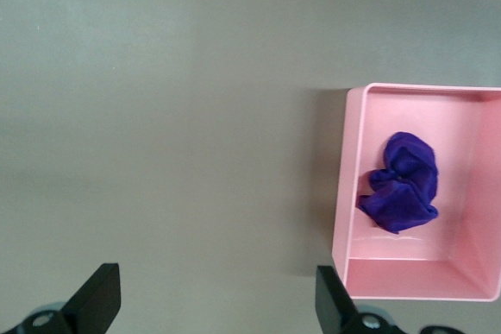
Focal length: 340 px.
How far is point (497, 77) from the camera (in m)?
0.529
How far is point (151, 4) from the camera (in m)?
0.506
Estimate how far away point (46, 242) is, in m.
0.587
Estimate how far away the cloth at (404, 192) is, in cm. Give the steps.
Physical span ≈ 14.8 cm
Edge pixels: (384, 228), (430, 147)
Apparent span = sqrt((430 - 384)^2 + (228 - 147)^2) = 93 px
Depth = focal length * physical span / apparent span = 340 * 14.8 / 93 = 54.1 cm
